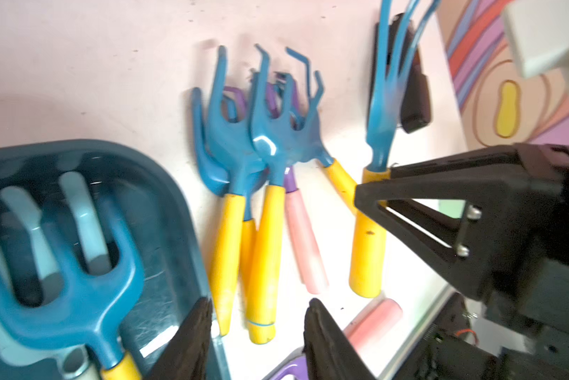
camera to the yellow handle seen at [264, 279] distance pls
19 centimeters
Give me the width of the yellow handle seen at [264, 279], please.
2 centimeters
